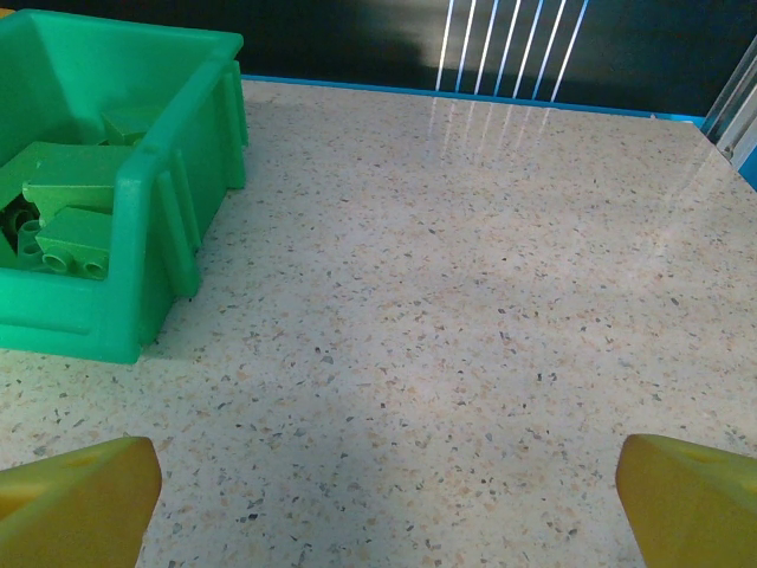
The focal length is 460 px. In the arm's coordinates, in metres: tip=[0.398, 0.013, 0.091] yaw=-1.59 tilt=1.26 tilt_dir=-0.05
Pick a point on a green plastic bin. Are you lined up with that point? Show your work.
Green plastic bin: at (72, 70)
Going straight down, the gripper lands: below the picture
Offset right in the picture ≈ -0.175 m
Offset up in the picture ≈ 0.230 m
Picture right, in the arm's axes = (cos(yaw), sin(yaw)) = (cos(-1.59), sin(-1.59)) = (-0.019, -1.000)
Picture up, in the arm's axes = (-sin(yaw), cos(yaw)) = (1.000, -0.019)
Move = offset right × picture right + offset up × picture up = -0.175 × (-0.019, -1.000) + 0.230 × (1.000, -0.019) = (0.233, 0.171) m
New position = tip + move = (0.398, 0.013) + (0.233, 0.171) = (0.631, 0.184) m
Distance to move = √(0.233² + 0.171²) = 0.289 m
Lined up (within 0.02 m)? 0.289 ≥ 0.02, so no
